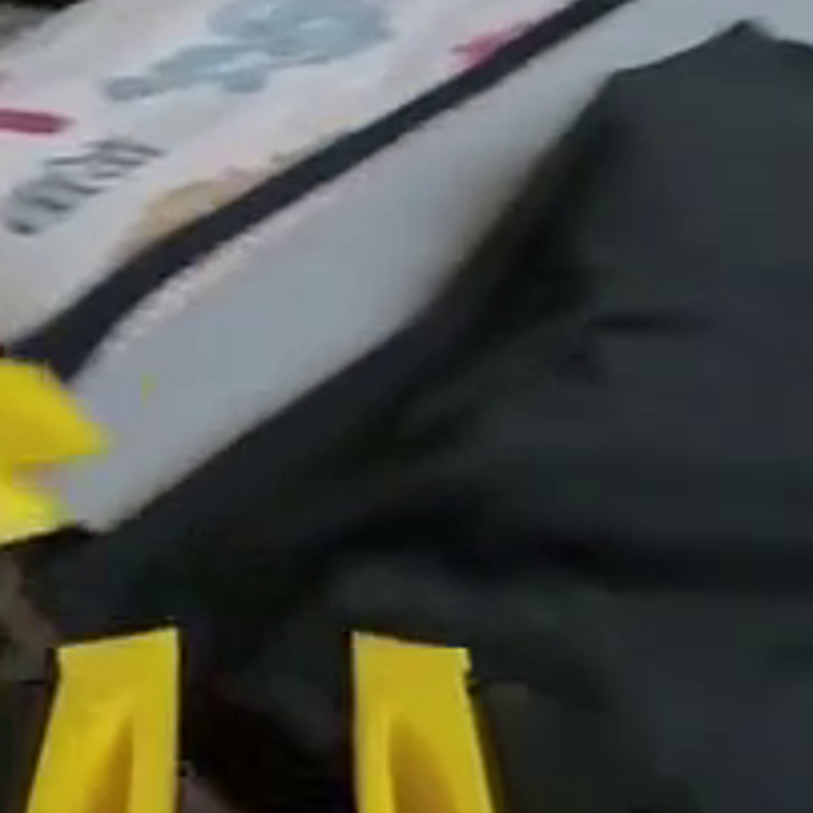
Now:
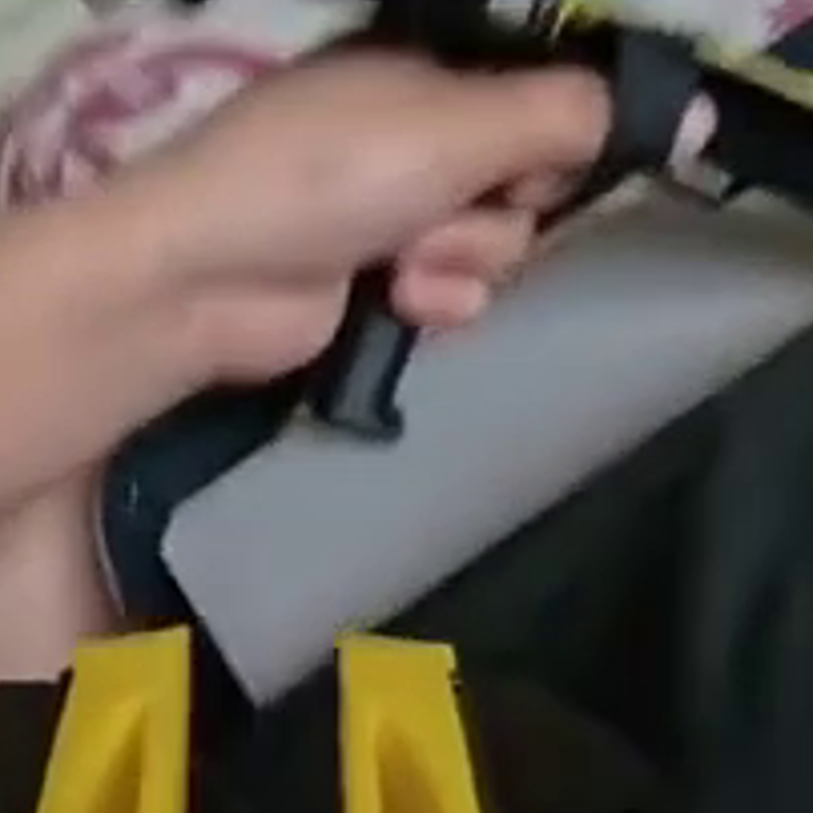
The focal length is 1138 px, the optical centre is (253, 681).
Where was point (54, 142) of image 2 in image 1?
out of view
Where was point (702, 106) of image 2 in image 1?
moved
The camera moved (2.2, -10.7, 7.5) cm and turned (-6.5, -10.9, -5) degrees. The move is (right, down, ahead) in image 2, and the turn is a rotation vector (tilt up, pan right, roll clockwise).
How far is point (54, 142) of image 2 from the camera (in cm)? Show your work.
In image 1: out of view, so can't triangulate
Depth by eye ~ 65.1 cm
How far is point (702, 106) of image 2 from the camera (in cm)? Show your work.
In image 1: it moved, so can't triangulate
Depth by eye ~ 26.4 cm
